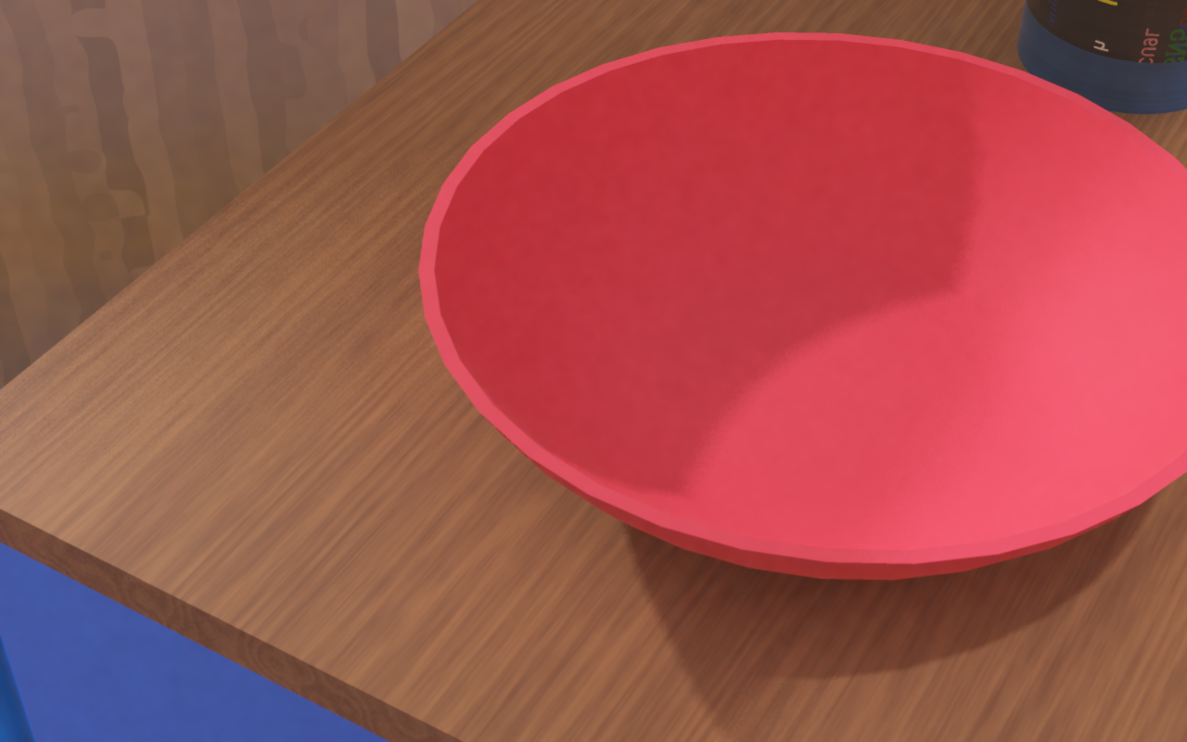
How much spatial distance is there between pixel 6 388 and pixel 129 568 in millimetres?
61

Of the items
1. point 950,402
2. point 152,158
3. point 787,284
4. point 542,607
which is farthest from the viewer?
point 152,158

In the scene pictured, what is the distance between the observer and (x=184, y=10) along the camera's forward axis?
877mm

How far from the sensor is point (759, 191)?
418 millimetres

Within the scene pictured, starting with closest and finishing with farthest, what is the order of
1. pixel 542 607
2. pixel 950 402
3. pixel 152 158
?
pixel 542 607 → pixel 950 402 → pixel 152 158

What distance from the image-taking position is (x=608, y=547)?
1.160 ft

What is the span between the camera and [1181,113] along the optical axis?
46.3 centimetres

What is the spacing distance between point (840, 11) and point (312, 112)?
47.9 cm

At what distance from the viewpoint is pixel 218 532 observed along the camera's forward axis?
0.356 meters

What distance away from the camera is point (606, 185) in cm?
40.7

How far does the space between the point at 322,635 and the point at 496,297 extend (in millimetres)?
79

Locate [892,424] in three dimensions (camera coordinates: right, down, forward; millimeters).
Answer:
(60, 11, 373)

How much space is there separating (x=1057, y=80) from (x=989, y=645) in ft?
0.607

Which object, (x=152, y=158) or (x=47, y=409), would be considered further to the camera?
(x=152, y=158)

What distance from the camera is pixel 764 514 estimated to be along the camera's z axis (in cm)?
35.4

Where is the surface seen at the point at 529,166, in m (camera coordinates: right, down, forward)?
(-0.014, -0.044, 0.395)

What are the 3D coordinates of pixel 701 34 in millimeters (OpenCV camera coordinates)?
(29, -89, 489)

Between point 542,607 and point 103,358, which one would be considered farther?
point 103,358

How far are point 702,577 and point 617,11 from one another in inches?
7.95

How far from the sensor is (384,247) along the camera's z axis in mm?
422

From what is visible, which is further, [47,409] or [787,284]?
[787,284]

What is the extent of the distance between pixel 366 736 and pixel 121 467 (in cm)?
34.3

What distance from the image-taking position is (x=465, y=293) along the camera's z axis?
1.196 feet
